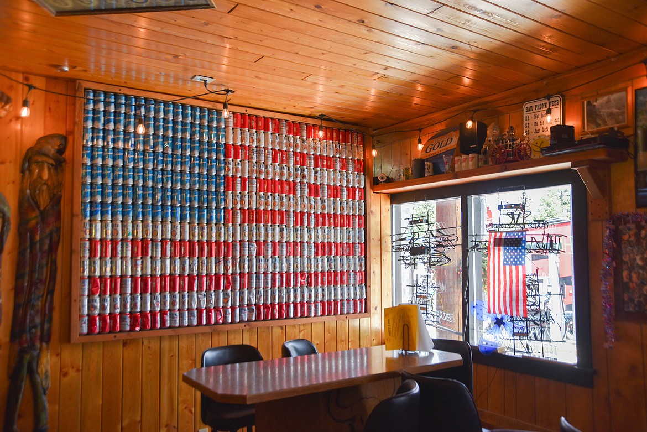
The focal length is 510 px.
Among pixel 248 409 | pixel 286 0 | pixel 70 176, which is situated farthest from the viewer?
pixel 70 176

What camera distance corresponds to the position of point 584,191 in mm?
3574

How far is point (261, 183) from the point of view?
4512 mm

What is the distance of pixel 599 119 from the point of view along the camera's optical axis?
3.45 metres

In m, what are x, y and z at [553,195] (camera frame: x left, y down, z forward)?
(-1.73, -0.15, 3.81)

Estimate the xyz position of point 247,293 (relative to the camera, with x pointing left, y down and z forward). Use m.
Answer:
(0.65, 0.67, 4.38)

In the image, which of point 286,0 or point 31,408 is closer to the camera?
point 286,0

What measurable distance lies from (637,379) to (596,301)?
1.74 ft

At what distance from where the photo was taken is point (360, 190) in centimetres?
509

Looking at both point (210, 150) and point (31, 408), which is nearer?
point (31, 408)

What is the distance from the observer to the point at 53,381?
358cm

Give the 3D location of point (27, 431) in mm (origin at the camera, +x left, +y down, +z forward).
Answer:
(2007, 1461, 3453)

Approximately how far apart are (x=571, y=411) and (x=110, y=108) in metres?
4.01

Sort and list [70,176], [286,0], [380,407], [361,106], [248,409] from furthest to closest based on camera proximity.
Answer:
[361,106] > [70,176] > [248,409] > [286,0] > [380,407]

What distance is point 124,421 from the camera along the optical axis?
3.81 meters

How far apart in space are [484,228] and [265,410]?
2.53 m

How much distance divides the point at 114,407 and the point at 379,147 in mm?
3407

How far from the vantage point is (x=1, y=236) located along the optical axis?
3.41 meters

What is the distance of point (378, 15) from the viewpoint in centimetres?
277

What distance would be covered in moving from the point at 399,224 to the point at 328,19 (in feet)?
9.31

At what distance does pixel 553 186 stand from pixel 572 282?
0.72 m

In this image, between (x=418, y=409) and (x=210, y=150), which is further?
(x=210, y=150)

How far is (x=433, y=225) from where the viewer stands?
4820 millimetres
